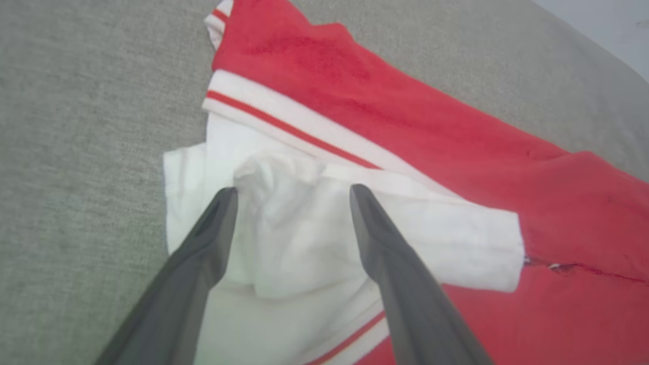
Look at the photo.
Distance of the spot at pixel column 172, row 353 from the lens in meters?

0.055

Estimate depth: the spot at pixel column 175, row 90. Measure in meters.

0.128

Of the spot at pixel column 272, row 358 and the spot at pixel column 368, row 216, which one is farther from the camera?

spot at pixel column 272, row 358

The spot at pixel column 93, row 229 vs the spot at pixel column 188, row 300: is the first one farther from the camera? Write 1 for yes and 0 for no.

1

